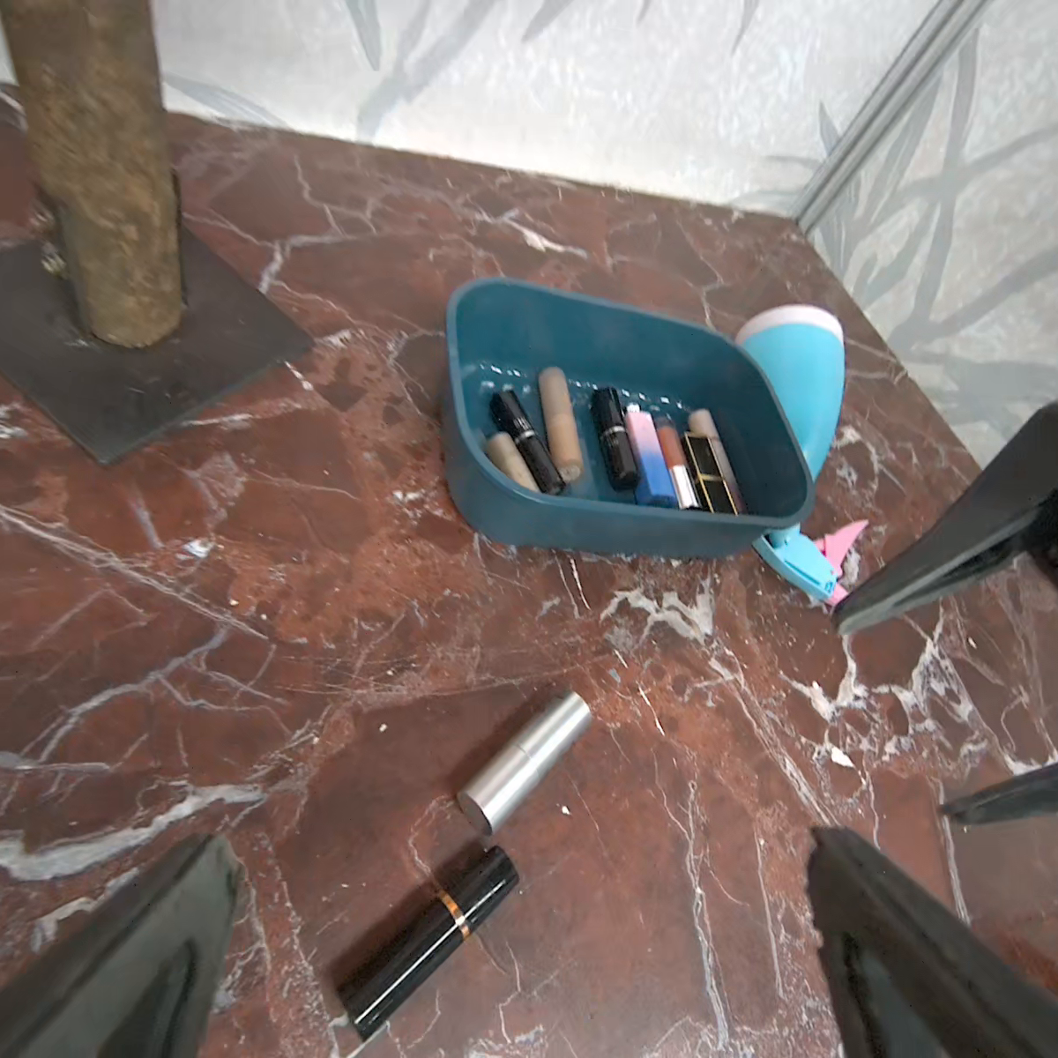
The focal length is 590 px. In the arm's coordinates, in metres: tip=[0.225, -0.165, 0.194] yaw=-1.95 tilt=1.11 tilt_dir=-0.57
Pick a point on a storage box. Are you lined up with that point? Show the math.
Storage box: pixel (589, 536)
Where the gripper would land, going straight down: (352, 921)
Offset right in the picture ≈ 0.103 m
Offset up in the picture ≈ 0.179 m
Picture right, in the arm's axes = (cos(yaw), sin(yaw)) = (cos(-1.95), sin(-1.95)) = (-0.370, -0.929)
Picture up, in the arm's axes = (-sin(yaw), cos(yaw)) = (0.929, -0.370)
Move = offset right * picture right + offset up * picture up = 0.103 * (-0.370, -0.929) + 0.179 * (0.929, -0.370) = (0.128, -0.162) m
Goal = tip + move = (0.225, -0.165) + (0.128, -0.162) = (0.353, -0.327) m
Length of the move = sqrt(0.128^2 + (-0.162)^2) = 0.206 m
Lined up (within 0.02 m)? 0.206 >= 0.02, so no
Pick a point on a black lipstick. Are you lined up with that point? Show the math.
Black lipstick: pixel (430, 940)
Where the gripper would land, going straight down: (352, 921)
Offset right in the picture ≈ 0.029 m
Offset up in the picture ≈ -0.007 m
Picture right, in the arm's axes = (cos(yaw), sin(yaw)) = (cos(-1.95), sin(-1.95)) = (-0.370, -0.929)
Picture up, in the arm's axes = (-sin(yaw), cos(yaw)) = (0.929, -0.370)
Move = offset right * picture right + offset up * picture up = 0.029 * (-0.370, -0.929) + (-0.007) * (0.929, -0.370) = (-0.017, -0.024) m
Goal = tip + move = (0.225, -0.165) + (-0.017, -0.024) = (0.208, -0.189) m
Length of the move = sqrt((-0.017)^2 + (-0.024)^2) = 0.029 m
Lined up (within 0.02 m)? 0.029 >= 0.02, so no
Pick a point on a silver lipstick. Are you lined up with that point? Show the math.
Silver lipstick: pixel (525, 761)
Where the gripper would land, going straight down: (352, 921)
Offset right in the picture ≈ 0.068 m
Offset up in the picture ≈ 0.059 m
Picture right, in the arm's axes = (cos(yaw), sin(yaw)) = (cos(-1.95), sin(-1.95)) = (-0.370, -0.929)
Picture up, in the arm's axes = (-sin(yaw), cos(yaw)) = (0.929, -0.370)
Move = offset right * picture right + offset up * picture up = 0.068 * (-0.370, -0.929) + 0.059 * (0.929, -0.370) = (0.030, -0.085) m
Goal = tip + move = (0.225, -0.165) + (0.030, -0.085) = (0.255, -0.250) m
Length of the move = sqrt(0.030^2 + (-0.085)^2) = 0.090 m
Lined up (within 0.02 m)? 0.090 >= 0.02, so no
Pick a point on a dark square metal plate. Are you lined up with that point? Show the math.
Dark square metal plate: pixel (223, 367)
Where the gripper would land, going straight down: (352, 921)
Offset right in the picture ≈ -0.115 m
Offset up in the picture ≈ 0.257 m
Picture right, in the arm's axes = (cos(yaw), sin(yaw)) = (cos(-1.95), sin(-1.95)) = (-0.370, -0.929)
Picture up, in the arm's axes = (-sin(yaw), cos(yaw)) = (0.929, -0.370)
Move = offset right * picture right + offset up * picture up = -0.115 * (-0.370, -0.929) + 0.257 * (0.929, -0.370) = (0.281, 0.012) m
Goal = tip + move = (0.225, -0.165) + (0.281, 0.012) = (0.506, -0.153) m
Length of the move = sqrt(0.281^2 + 0.012^2) = 0.281 m
Lined up (within 0.02 m)? 0.281 >= 0.02, so no
